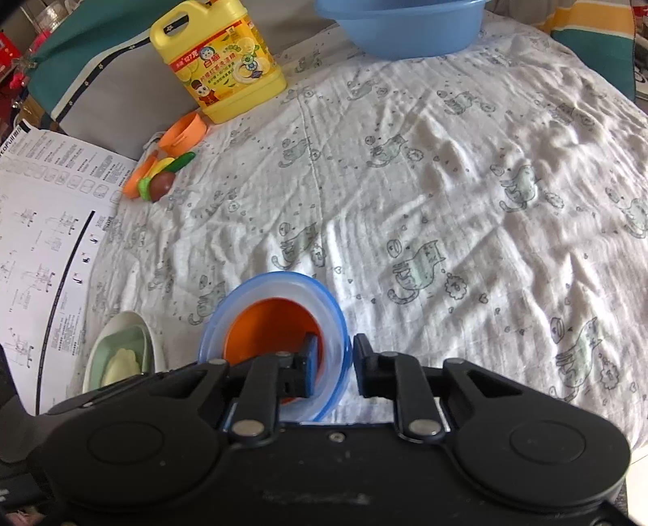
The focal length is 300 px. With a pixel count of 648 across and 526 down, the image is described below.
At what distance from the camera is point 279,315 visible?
6.55 inches

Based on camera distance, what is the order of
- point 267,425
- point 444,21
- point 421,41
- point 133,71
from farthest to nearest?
point 133,71
point 421,41
point 444,21
point 267,425

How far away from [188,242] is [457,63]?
400 millimetres

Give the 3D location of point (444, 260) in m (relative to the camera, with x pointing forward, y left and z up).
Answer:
(0.196, -0.074, 0.005)

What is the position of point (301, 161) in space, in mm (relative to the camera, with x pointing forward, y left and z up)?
(309, 36, 114)

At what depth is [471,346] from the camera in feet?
0.539

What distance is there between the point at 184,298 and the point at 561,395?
1.058 ft

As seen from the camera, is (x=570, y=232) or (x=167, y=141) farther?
(x=167, y=141)

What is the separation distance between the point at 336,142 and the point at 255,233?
129 millimetres

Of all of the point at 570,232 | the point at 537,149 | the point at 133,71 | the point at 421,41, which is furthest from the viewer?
the point at 133,71

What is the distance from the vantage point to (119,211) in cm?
47.7

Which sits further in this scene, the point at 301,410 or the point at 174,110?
the point at 174,110

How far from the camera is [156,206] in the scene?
0.403m

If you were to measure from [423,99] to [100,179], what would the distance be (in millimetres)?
725

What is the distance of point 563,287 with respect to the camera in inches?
6.01

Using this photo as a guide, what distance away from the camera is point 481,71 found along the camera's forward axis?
27.7 cm

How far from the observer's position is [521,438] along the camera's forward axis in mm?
45

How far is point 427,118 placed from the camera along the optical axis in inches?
10.52

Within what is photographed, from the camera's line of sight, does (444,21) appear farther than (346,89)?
No

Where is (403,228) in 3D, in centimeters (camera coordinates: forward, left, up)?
(22.2, -5.1, 3.0)

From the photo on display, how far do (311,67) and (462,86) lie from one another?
26.9 centimetres

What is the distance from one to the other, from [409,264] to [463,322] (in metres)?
0.056

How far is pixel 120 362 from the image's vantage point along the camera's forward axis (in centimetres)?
26.1
